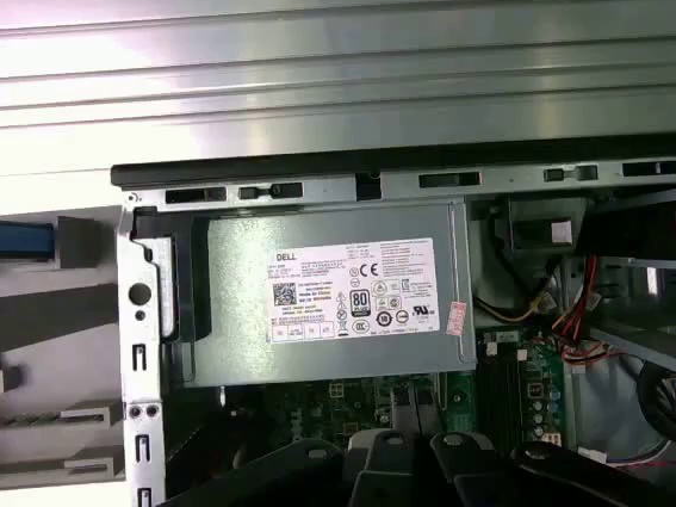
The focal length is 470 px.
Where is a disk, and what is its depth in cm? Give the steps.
Position in the image: (23, 239)
Opposite edges: (26, 259), (28, 224)
Size in pixels = √((28 - 26)² + (259 - 224)²) = 35 px
True size ≈ 2.4 cm
Depth = focal length × true size / size in pixels = 470 × 2.4 / 35 = 32.2 cm
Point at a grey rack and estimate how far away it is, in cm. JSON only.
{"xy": [70, 329], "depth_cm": 31.2}
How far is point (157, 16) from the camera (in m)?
0.381
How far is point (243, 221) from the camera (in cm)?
21.5
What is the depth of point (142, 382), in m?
0.198
